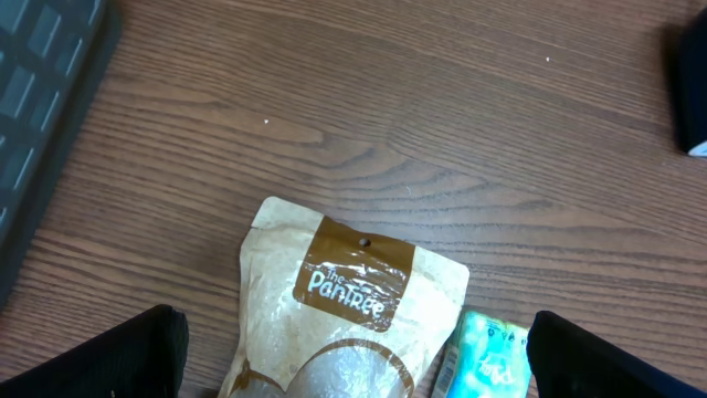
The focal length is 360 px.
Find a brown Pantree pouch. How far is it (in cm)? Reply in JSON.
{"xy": [351, 296], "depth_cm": 22.9}
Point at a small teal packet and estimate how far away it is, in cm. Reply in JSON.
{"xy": [484, 372], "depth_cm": 22.9}
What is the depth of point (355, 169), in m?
0.270
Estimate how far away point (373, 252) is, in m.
0.240
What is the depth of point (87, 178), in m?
0.250
